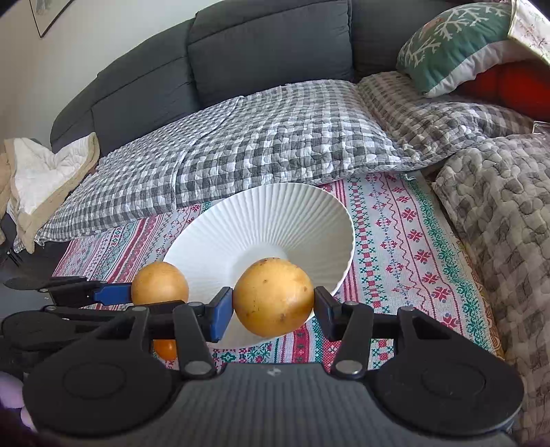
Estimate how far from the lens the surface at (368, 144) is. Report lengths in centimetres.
It's about 31.8 centimetres away.
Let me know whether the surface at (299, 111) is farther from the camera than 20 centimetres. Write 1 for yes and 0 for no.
1
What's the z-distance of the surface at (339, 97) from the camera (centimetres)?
51.7 centimetres, roughly.
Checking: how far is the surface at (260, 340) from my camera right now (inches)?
Looks like 6.8 inches.
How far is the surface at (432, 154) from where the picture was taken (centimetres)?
I'd say 26.5 centimetres.
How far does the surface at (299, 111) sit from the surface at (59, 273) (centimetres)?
About 66.4 centimetres.
